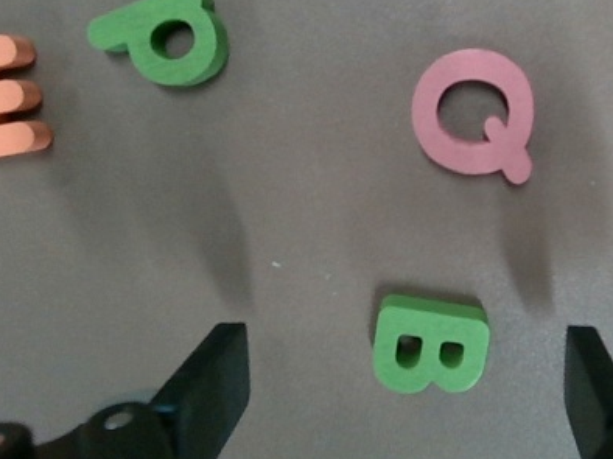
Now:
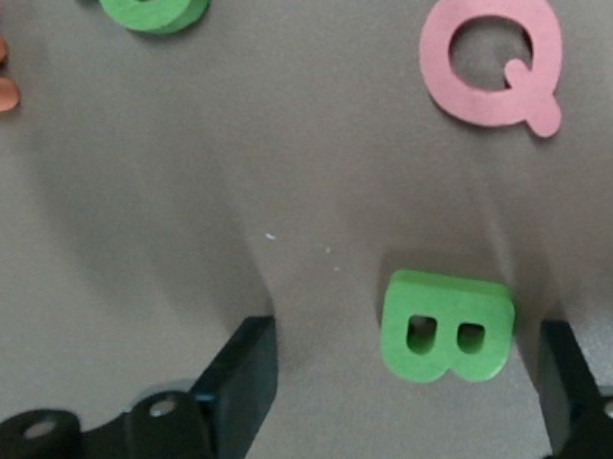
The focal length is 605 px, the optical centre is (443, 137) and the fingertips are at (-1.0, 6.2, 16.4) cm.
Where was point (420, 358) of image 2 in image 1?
[407, 371]
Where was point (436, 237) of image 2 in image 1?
[422, 266]
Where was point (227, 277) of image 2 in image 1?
[236, 300]
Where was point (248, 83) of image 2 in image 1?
[259, 130]
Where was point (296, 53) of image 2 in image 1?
[303, 105]
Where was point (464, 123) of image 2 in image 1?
[448, 171]
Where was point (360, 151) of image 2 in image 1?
[357, 191]
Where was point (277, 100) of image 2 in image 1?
[285, 145]
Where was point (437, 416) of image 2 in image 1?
[421, 422]
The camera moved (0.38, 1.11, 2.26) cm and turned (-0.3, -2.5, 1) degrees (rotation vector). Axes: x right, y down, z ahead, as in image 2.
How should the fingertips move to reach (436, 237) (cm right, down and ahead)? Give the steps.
In image 1: (422, 266)
Lens distortion: small
With the camera's turn undone = (422, 266) rotated by (0.3, 2.5, -1) degrees = (451, 263)
Parallax in y = 263 − 237 = 26 px
Pixels from centre = 263 − 137 = 126 px
Depth = (focal length × move down − pixels from centre × move ahead) ÷ parallax = (605 × 1.11 − 126 × 2.26) ÷ 26 = (671.55 − 284.76) ÷ 26 = 386.79 ÷ 26 = 14.9 cm
Right of the camera = (x − centre x) × depth ÷ focal length = (436 − 443) × 14.9 ÷ 605 = -0.2 cm
Down from the camera = (y − centre y) × depth ÷ focal length = (237 − 137) × 14.9 ÷ 605 = 2.5 cm
Offset = (right, down, depth) − fingertips = (-0.2, 2.5, 14.9) − (-1.0, 6.2, 16.4) = (0.8, -3.7, -1.5) cm
Between the fingers? no
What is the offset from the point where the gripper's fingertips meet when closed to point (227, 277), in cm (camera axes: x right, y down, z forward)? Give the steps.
In image 1: (236, 300)
Lens distortion: small
With the camera's turn undone = (236, 300) rotated by (0.3, 2.5, -1) degrees = (268, 298)
Parallax in x = 268 − 227 = 41 px
Pixels from centre = 268 − 443 = -175 px
Depth = (focal length × move right − pixels from centre × move ahead) ÷ parallax = (605 × 0.38 − (-175) × 2.26) ÷ 41 = (229.9 − (-395.5)) ÷ 41 = 625.4 ÷ 41 = 15.3 cm
Right of the camera = (x − centre x) × depth ÷ focal length = (227 − 443) × 15.3 ÷ 605 = -5.5 cm
Down from the camera = (y − centre y) × depth ÷ focal length = (277 − 137) × 15.3 ÷ 605 = 3.5 cm
Offset = (right, down, depth) − fingertips = (-5.5, 3.5, 15.3) − (-1.0, 6.2, 16.4) = (-4.5, -2.7, -1.1) cm
Between the fingers? no
